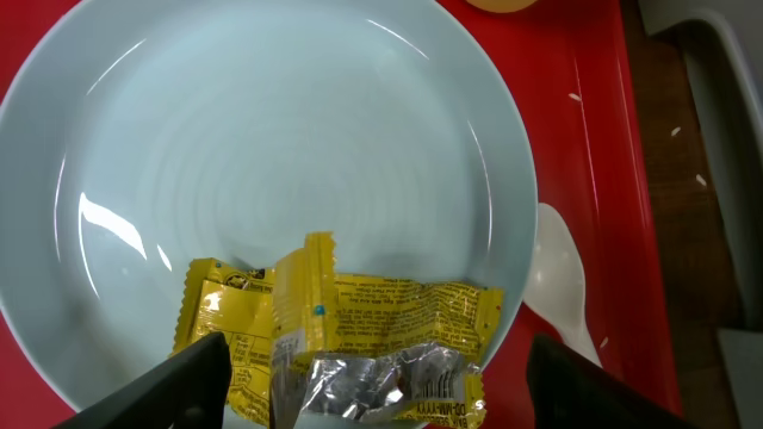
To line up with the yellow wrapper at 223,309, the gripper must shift left.
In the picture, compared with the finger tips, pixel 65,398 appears lower.
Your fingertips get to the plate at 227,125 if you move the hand 0.059m to the left, 0.038m up and 0.078m forward.
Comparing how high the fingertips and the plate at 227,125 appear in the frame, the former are lower.
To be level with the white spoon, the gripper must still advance 0.061m.
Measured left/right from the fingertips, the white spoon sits 0.074m to the right.
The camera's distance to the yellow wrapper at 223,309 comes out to 0.130m.
